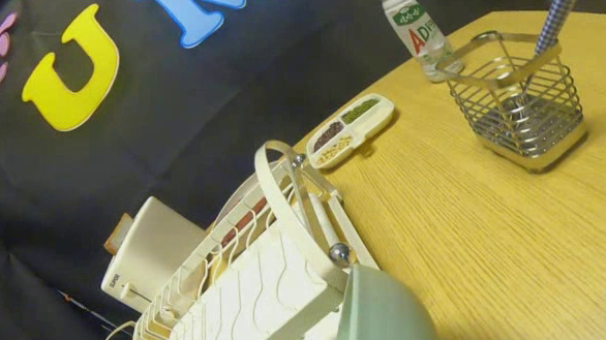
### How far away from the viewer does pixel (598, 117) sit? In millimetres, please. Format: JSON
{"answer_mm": 209}

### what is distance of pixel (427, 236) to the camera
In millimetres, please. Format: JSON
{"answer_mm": 254}

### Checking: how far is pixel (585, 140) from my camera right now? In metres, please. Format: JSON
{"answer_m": 0.203}

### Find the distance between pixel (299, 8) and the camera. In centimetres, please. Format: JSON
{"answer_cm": 74.0}

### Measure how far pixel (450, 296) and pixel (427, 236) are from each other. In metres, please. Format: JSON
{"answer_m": 0.070}

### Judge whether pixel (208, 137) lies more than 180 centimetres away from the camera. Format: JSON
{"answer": false}

